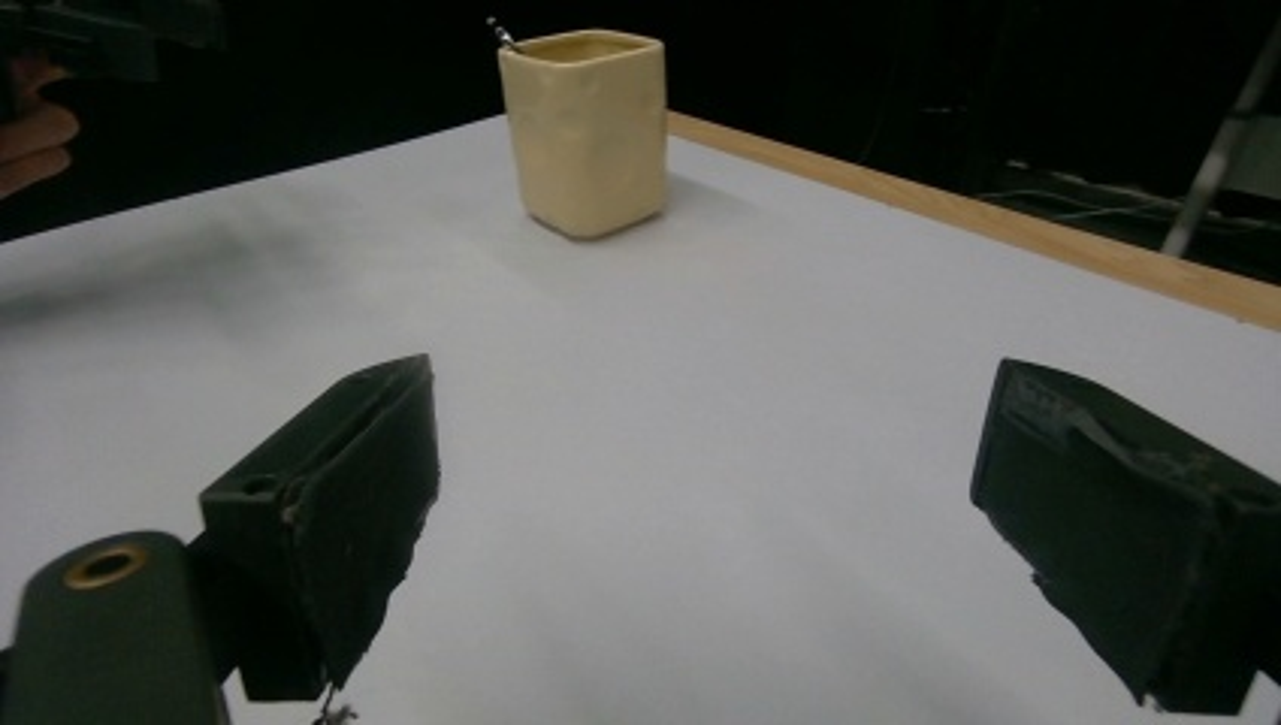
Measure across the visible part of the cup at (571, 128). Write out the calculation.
Real span ≈ 9.9 cm
Endpoints: (509, 128), (666, 128)
Span in the image = 666 - 509 = 157 px
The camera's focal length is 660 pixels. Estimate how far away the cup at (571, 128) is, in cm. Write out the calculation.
Distance = focal length × real span / span in the image = 660 × 9.9 / 157 = 41.6 cm
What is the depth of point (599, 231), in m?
0.422
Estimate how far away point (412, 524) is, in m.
0.086
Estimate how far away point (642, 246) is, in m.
0.421
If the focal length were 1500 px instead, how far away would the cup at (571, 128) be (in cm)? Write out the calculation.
Distance = focal length × real span / span in the image = 1500 × 9.9 / 157 = 94.6 cm
